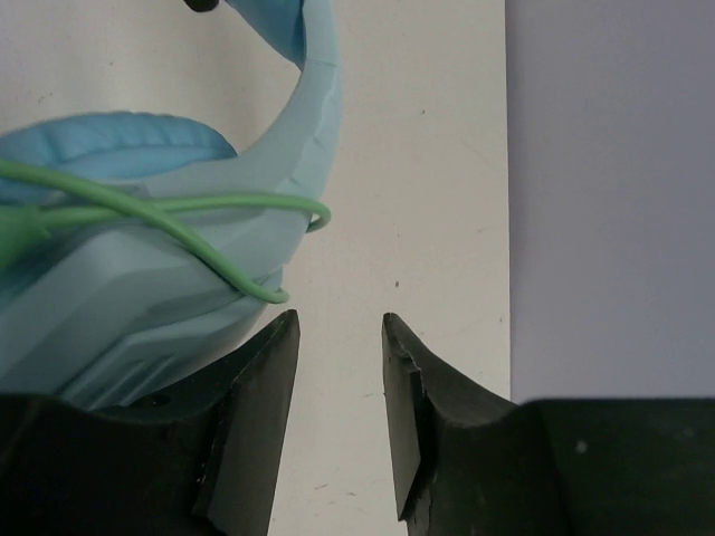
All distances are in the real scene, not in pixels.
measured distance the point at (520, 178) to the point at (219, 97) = 424mm
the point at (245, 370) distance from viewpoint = 92mm
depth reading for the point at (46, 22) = 301mm
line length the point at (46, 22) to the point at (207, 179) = 315mm
